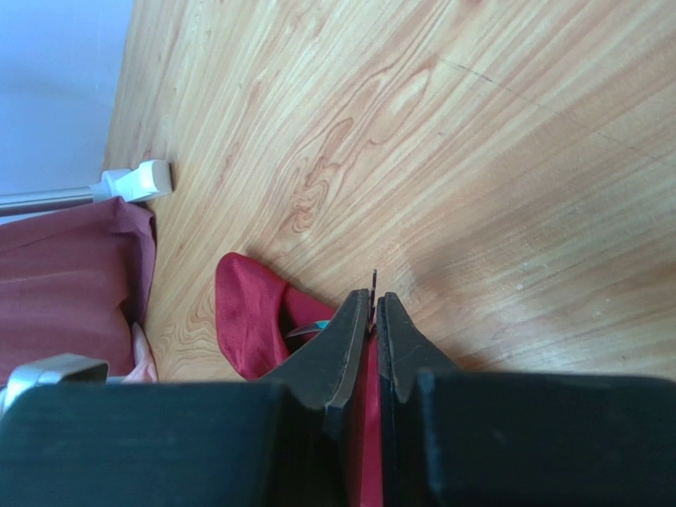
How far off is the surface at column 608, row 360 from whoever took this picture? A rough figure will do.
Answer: Approx. 13 cm
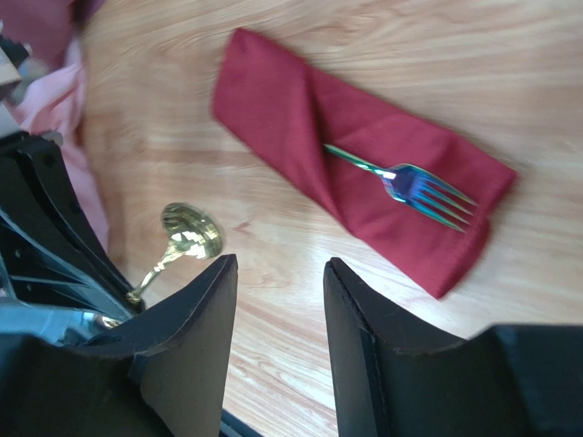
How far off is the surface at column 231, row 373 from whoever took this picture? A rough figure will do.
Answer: Approx. 40 cm
